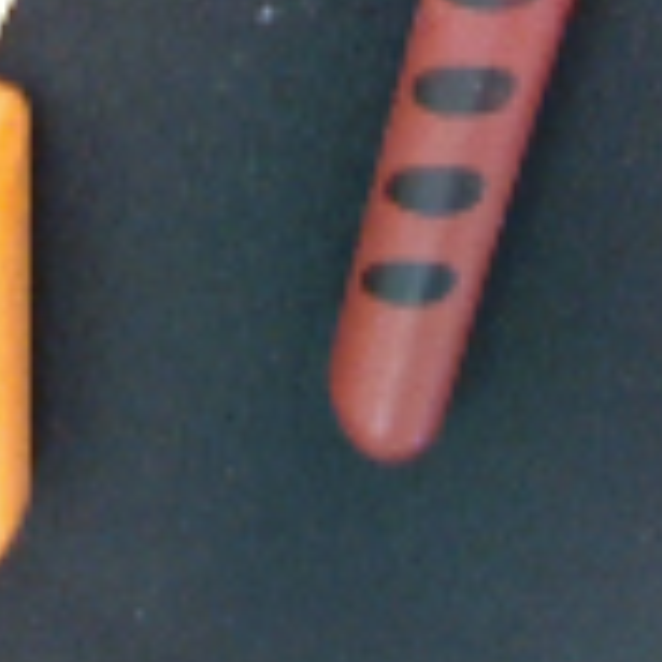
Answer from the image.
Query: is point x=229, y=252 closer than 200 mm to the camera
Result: yes
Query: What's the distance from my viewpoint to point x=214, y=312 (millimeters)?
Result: I'd estimate 149 mm.
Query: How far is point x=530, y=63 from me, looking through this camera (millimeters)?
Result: Maybe 121 mm.
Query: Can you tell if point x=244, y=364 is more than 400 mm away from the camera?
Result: no
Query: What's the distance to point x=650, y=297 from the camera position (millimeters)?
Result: About 143 mm from the camera.
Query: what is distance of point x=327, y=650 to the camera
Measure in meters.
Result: 0.172 m.
